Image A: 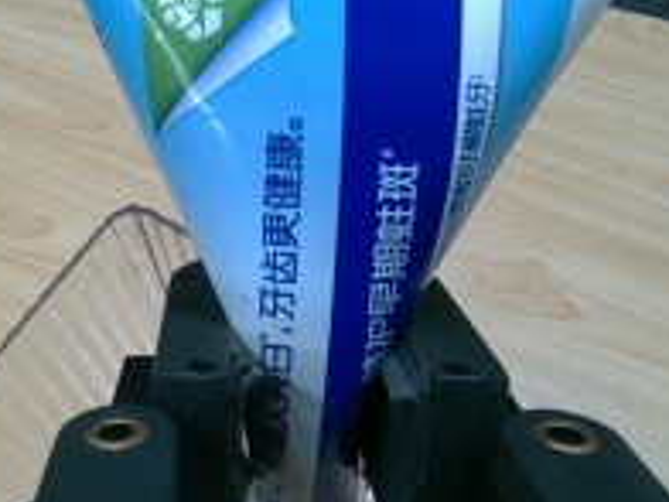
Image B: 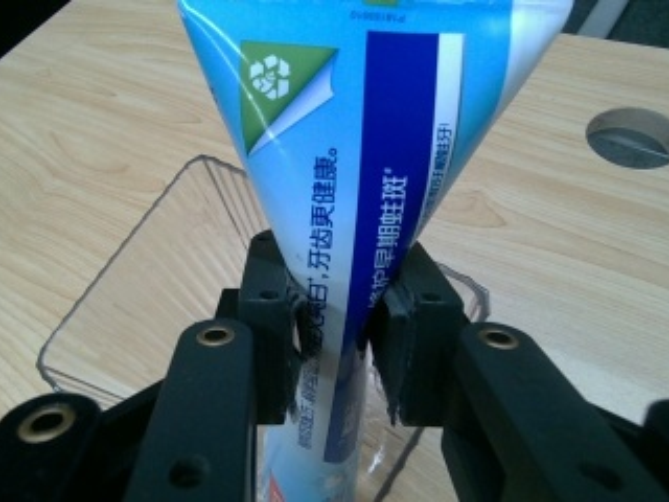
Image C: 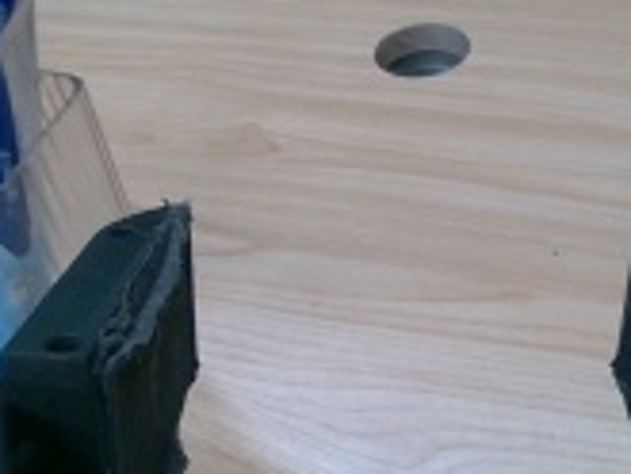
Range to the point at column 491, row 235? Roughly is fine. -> The picture puts the point at column 491, row 235 at a depth of 330 millimeters.
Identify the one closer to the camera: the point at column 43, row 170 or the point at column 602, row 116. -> Between the point at column 43, row 170 and the point at column 602, row 116, the lens is nearest to the point at column 43, row 170.
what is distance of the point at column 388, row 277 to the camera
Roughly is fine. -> The scene depth at the point at column 388, row 277 is 326 millimeters.
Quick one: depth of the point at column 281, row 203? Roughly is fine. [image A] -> Relative to the camera, the point at column 281, row 203 sits at a depth of 72 millimeters.
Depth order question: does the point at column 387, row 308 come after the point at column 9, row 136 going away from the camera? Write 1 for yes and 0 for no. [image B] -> 0
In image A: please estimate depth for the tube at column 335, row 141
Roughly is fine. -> The distance between the lens and the tube at column 335, row 141 is 69 millimeters.
